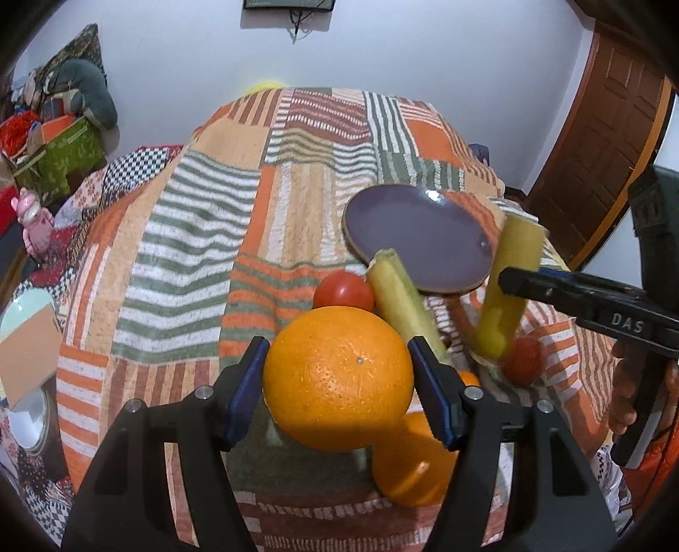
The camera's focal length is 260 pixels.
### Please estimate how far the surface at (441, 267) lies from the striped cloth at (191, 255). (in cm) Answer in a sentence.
I get 27.3 cm.

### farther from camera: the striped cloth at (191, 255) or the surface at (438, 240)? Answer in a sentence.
I'd go with the surface at (438, 240).

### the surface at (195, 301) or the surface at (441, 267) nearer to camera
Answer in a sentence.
That would be the surface at (195, 301).

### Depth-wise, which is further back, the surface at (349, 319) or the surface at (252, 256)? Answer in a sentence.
It's the surface at (252, 256).

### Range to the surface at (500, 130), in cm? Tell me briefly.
137.3 cm from the camera.

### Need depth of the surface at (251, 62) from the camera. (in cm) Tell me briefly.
Maybe 87.3 cm.

